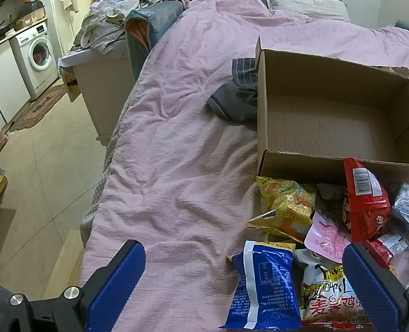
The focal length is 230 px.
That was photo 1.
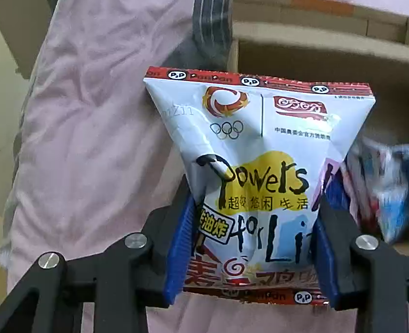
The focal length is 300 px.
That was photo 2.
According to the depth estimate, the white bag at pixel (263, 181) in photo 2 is 10 cm from the camera.
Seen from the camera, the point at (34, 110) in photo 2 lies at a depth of 33 cm.
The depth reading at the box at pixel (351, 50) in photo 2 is 22 cm.
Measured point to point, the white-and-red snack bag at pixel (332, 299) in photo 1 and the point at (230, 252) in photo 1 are 12 cm apart.
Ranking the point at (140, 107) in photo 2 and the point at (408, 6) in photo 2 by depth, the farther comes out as the point at (408, 6) in photo 2.
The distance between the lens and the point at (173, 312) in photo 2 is 26 cm.
